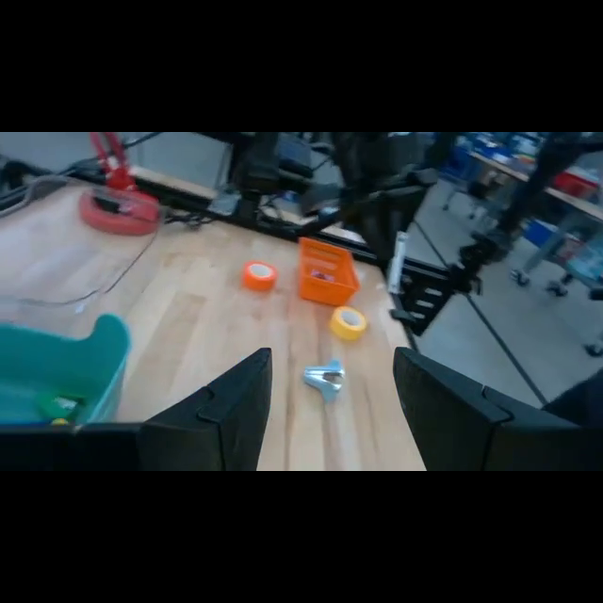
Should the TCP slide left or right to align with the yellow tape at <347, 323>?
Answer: To bring the tool in line with the yellow tape at <347, 323>, nudge it right.
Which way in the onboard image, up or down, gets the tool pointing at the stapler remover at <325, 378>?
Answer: As shown by the wrist cam, the gripper reaches the stapler remover at <325, 378> in aim by moving down.
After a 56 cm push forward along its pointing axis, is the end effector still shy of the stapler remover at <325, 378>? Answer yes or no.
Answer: No.
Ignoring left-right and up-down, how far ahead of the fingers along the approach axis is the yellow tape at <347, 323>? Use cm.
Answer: Moving straight along its axis, the tool tip reaches the level of the yellow tape at <347, 323> after 37.8 cm.
